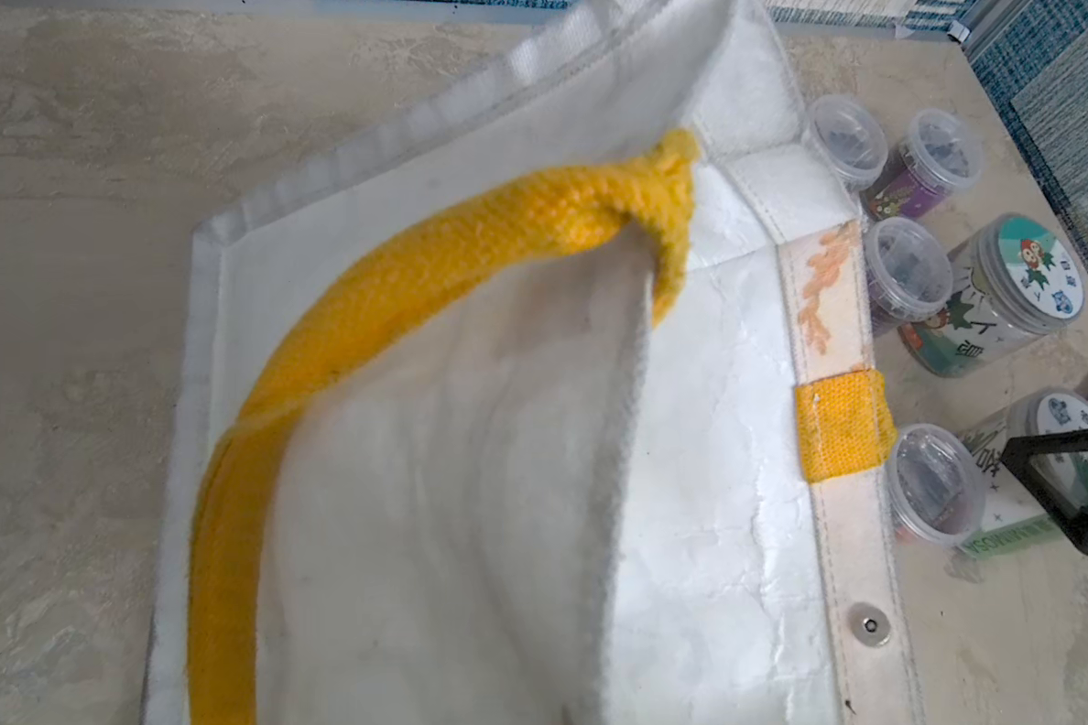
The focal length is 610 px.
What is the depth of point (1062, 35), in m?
0.65
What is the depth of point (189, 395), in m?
0.29
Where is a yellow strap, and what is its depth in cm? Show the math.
Location: (843, 410)
Endpoints: (799, 435), (889, 412)
Span in the image = √((889 − 799)² + (435 − 412)²) = 93 px
True span ≈ 3.7 cm
Depth = focal length × true span / span in the image = 610 × 3.7 / 93 = 24.3 cm
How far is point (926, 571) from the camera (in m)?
0.41
